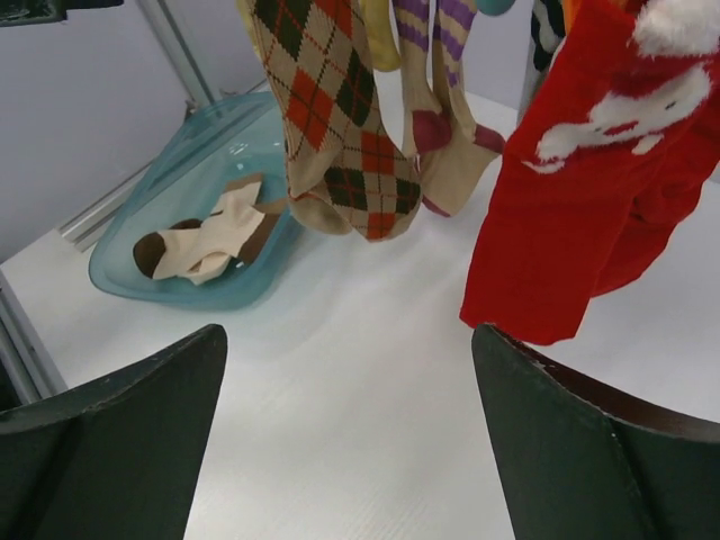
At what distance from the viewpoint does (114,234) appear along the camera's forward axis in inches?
22.86

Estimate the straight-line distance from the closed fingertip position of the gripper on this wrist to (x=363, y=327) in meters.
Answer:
0.35

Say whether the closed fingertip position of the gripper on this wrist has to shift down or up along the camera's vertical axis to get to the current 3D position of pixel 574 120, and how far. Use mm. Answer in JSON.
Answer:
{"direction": "up", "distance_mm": 73}

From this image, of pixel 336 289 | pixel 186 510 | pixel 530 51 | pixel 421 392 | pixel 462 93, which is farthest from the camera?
pixel 336 289

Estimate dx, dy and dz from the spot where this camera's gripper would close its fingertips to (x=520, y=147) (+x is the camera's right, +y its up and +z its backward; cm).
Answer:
(6.7, 7.0, -2.5)

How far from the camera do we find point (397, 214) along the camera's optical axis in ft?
1.32

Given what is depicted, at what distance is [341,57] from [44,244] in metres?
0.63

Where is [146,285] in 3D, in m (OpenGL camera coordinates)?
(-0.280, -0.015, -0.577)

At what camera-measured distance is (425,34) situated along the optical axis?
0.33m

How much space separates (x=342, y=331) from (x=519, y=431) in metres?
0.40

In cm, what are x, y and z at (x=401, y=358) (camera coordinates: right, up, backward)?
(4.3, -8.9, -46.3)

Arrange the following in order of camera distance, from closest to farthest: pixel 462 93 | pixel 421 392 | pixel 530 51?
pixel 530 51 → pixel 462 93 → pixel 421 392

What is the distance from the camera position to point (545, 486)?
0.302 feet

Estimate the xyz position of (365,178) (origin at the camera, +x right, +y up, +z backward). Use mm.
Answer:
(4, 77, -355)

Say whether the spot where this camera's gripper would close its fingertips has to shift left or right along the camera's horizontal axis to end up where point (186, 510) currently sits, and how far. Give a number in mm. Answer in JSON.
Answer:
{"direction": "left", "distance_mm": 41}

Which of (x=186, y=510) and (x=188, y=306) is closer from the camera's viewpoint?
(x=186, y=510)

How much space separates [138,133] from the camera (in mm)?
771

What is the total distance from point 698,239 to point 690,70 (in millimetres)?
443

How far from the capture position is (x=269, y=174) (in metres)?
0.67

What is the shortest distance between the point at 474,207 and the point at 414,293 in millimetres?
147

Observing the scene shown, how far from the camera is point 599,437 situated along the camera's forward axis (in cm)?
7.2

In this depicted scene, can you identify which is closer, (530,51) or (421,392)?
(530,51)

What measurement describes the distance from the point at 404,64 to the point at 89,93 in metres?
0.57

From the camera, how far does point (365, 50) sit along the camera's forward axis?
0.932ft

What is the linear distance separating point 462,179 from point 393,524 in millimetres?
322

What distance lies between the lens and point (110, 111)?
72.2cm
